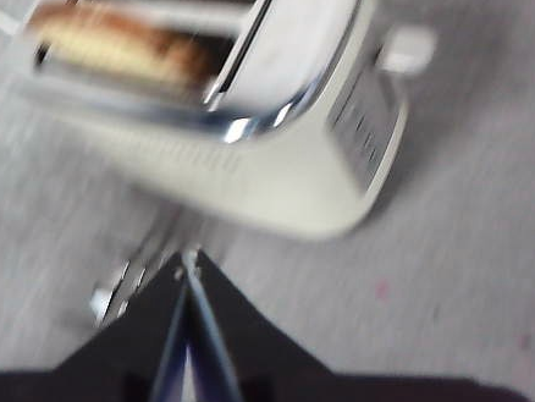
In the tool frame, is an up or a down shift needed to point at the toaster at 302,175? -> Down
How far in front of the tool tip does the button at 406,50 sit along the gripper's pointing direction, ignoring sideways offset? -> 0.216 meters
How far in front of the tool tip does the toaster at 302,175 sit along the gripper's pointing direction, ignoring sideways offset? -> 0.198 meters
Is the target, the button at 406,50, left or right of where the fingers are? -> Right
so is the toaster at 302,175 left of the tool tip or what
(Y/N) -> N
